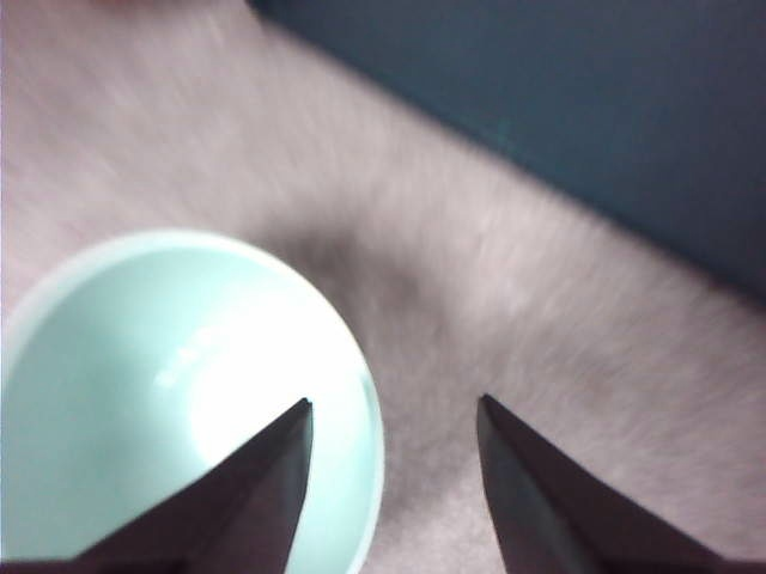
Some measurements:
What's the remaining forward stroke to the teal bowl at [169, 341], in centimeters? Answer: Roughly 7.3 centimeters ahead of the tips.
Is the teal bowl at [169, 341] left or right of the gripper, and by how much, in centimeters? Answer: 8.2 centimeters to the left, roughly.
